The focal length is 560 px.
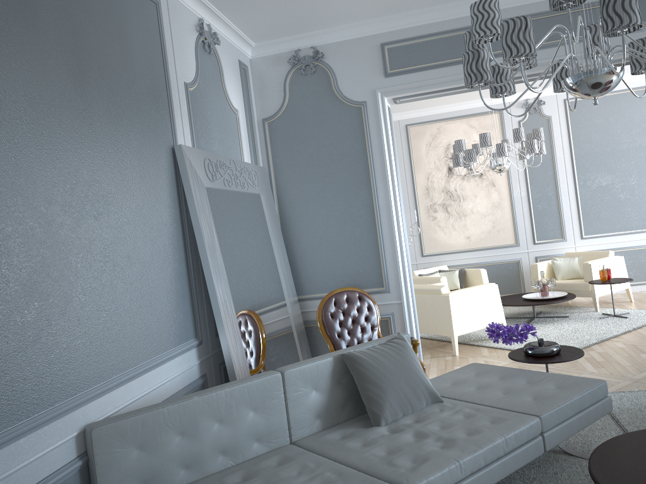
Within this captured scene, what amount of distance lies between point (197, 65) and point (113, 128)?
3.59 ft

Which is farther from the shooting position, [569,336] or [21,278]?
[569,336]

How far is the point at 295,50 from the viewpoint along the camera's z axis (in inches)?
168

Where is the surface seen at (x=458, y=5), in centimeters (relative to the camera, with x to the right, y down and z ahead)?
(96, -161, 398)

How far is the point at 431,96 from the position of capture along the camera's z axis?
4302mm

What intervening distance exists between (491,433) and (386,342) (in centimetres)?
71

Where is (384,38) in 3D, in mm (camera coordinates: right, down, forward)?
(455, -1437, 4136)

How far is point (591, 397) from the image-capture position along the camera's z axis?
2601 millimetres

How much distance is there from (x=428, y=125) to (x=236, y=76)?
165 inches

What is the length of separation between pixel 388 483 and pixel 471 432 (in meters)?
0.52

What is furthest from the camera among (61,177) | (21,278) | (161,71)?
(161,71)

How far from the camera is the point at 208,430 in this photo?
218 centimetres

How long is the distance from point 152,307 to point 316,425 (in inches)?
35.8

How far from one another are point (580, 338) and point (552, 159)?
9.97 ft

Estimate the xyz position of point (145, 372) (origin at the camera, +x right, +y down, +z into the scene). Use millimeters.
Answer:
(-760, 599, 2394)

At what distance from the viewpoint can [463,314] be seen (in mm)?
5132

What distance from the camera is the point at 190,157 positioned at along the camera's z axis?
2962 mm

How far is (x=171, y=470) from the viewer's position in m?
2.09

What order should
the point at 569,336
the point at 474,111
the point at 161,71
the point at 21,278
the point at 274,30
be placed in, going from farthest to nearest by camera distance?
the point at 474,111
the point at 569,336
the point at 274,30
the point at 161,71
the point at 21,278

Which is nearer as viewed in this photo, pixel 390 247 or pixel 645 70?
pixel 645 70

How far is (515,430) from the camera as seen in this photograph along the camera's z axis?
2240 millimetres

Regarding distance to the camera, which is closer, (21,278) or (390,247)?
(21,278)

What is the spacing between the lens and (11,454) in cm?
165
